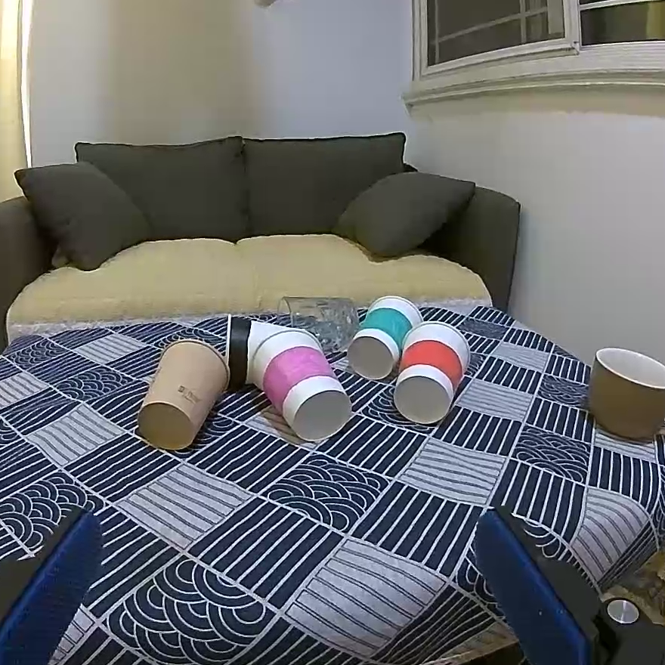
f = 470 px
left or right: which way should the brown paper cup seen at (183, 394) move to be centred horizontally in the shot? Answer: right
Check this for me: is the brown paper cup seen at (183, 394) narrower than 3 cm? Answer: no
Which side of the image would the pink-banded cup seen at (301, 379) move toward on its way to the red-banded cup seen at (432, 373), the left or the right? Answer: right
